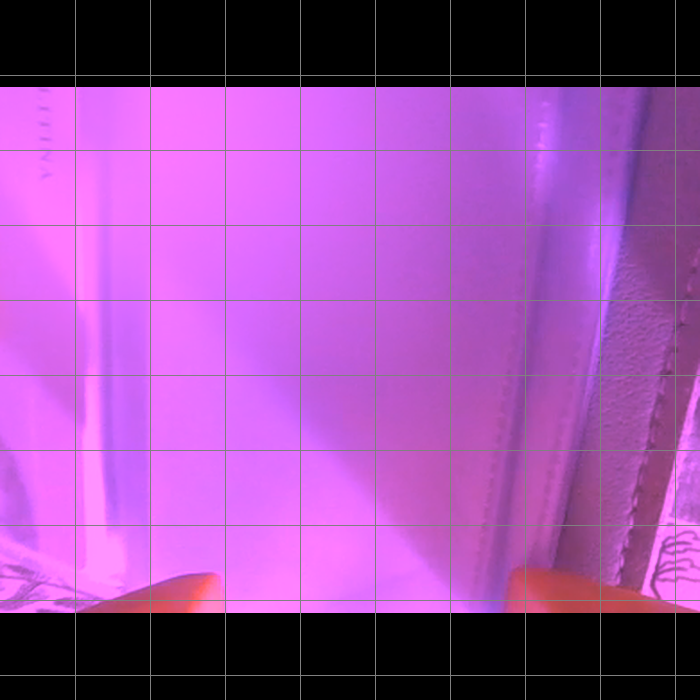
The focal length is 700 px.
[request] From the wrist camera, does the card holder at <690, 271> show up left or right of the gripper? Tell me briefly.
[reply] Should be right.
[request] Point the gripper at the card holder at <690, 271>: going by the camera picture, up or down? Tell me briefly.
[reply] In the picture, up.
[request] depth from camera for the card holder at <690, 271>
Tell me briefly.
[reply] Maybe 75 millimetres.
